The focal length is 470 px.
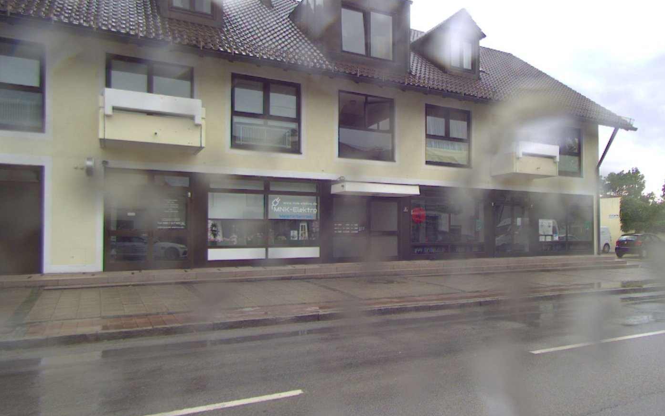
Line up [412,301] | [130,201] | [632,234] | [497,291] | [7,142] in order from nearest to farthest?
[412,301] → [497,291] → [7,142] → [130,201] → [632,234]

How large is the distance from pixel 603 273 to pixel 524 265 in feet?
8.57

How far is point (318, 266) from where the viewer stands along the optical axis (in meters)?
13.9

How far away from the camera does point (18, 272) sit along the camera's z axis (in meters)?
12.0

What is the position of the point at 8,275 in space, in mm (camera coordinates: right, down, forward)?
(-7391, 1503, 11391)

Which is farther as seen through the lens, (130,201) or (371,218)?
(130,201)

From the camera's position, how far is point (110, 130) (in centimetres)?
1177

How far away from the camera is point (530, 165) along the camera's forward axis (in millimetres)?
17640

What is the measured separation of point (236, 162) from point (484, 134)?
9904mm

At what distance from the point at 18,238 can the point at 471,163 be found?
1452 centimetres

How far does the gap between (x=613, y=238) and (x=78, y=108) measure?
28.5 m

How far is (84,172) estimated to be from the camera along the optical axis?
12.6 meters

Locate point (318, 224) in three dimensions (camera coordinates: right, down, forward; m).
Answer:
(-0.41, 0.53, 15.35)

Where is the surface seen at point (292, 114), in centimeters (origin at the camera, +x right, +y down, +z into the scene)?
(-123, -283, 1509)

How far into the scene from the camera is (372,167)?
1620 centimetres

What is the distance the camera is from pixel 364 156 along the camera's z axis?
630 inches

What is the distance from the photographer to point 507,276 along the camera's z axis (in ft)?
45.2

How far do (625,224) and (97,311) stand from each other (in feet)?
108

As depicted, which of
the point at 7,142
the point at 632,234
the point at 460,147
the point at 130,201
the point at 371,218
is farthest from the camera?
the point at 632,234

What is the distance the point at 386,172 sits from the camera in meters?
16.4

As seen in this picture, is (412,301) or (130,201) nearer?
(412,301)

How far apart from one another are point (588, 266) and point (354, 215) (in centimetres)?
939

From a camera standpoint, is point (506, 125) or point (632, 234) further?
point (632, 234)
